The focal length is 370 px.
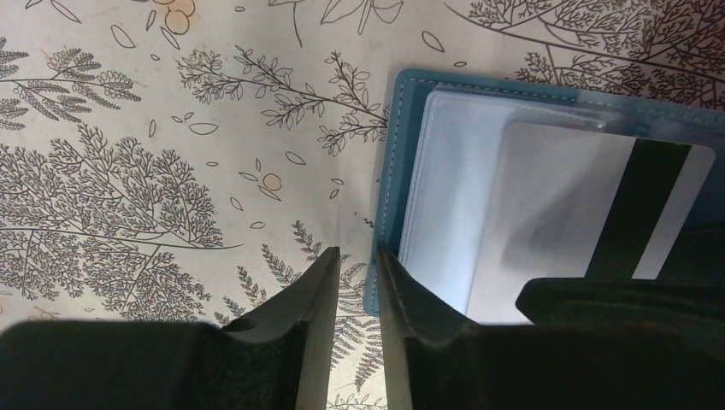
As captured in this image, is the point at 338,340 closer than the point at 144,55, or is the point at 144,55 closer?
the point at 144,55

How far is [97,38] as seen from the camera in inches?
4.96

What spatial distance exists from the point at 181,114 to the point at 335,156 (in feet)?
0.19

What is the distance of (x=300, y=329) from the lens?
7.2 cm

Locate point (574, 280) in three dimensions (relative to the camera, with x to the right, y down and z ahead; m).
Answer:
(0.061, 0.021, 0.107)

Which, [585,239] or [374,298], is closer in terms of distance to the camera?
[585,239]

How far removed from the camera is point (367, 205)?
14.3 cm

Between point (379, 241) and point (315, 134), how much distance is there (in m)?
0.05

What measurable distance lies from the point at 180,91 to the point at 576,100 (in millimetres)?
135

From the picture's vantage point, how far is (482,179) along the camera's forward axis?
12.8 centimetres

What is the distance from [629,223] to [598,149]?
0.094 feet

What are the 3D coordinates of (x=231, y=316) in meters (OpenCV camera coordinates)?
(-0.065, 0.052, 0.178)

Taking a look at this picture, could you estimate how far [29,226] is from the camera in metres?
0.17

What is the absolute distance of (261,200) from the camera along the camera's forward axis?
147 millimetres

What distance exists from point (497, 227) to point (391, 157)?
4.6 cm

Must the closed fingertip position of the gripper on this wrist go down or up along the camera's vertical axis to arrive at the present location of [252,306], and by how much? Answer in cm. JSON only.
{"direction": "down", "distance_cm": 2.7}

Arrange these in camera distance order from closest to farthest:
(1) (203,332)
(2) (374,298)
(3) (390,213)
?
(1) (203,332), (3) (390,213), (2) (374,298)

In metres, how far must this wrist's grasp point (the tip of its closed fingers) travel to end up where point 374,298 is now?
0.03

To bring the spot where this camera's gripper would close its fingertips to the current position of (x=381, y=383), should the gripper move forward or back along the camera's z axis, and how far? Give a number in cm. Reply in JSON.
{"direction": "forward", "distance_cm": 3.9}

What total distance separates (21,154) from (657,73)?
23.5cm

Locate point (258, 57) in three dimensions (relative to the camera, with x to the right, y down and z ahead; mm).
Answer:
(-36, -51, 123)

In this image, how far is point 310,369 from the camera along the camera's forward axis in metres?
0.08

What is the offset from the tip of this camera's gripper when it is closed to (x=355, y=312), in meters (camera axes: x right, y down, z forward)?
(-0.002, 0.029, 0.019)

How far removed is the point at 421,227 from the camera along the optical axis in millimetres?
140

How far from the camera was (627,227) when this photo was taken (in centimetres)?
12.3

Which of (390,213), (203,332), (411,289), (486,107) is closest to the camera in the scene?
(203,332)
